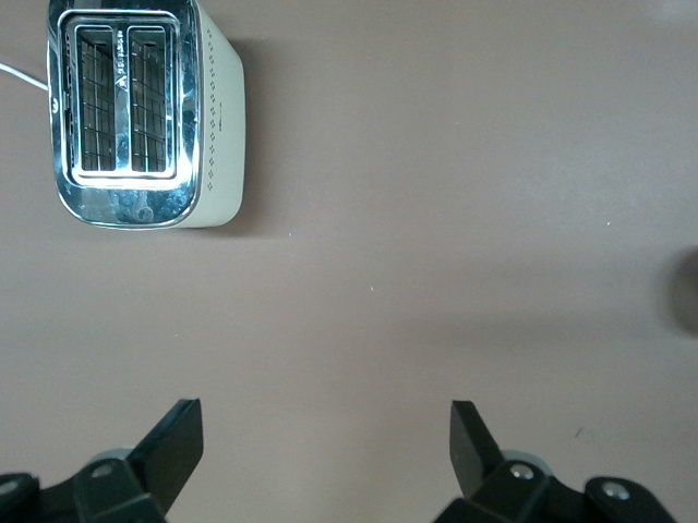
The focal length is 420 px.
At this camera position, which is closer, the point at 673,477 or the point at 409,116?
the point at 409,116

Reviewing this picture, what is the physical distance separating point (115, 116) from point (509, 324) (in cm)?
55.1

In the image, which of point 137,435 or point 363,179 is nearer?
point 363,179

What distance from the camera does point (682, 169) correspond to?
574 mm

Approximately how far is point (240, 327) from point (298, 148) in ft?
0.883

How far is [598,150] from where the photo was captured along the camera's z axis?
1.887ft

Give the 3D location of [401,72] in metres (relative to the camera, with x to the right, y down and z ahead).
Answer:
(0.067, -0.263, 0.572)

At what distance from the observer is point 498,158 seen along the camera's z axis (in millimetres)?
580

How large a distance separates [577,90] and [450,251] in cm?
27.4

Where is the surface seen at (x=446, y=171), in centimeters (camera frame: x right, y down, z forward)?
(13.0, -13.1, 58.4)

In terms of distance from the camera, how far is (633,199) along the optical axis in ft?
1.905

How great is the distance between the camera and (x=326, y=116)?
580mm

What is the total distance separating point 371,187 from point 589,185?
0.302m

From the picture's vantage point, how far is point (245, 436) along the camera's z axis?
634 mm

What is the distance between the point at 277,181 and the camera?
23.29 inches

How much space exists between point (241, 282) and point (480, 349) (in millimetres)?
358

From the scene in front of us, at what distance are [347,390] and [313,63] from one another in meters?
0.464

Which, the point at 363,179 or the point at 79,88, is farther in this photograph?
the point at 363,179

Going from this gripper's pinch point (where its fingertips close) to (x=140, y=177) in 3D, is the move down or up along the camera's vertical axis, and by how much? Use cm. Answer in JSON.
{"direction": "up", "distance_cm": 15.2}

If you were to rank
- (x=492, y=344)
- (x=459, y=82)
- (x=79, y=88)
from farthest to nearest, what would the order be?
(x=492, y=344)
(x=459, y=82)
(x=79, y=88)

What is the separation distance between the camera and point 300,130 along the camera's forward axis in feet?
1.914

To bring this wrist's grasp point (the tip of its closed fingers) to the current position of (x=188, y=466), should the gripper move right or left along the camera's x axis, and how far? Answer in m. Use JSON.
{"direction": "left", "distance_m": 0.045}

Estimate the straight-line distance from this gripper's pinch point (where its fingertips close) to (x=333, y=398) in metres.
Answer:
0.479

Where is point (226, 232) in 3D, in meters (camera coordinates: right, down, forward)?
(-0.180, -0.048, 0.602)

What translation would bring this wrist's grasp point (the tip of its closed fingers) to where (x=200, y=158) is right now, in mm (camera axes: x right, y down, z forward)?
(-143, -171, 260)

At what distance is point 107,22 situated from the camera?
40.9 centimetres

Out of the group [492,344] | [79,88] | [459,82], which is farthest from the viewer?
[492,344]
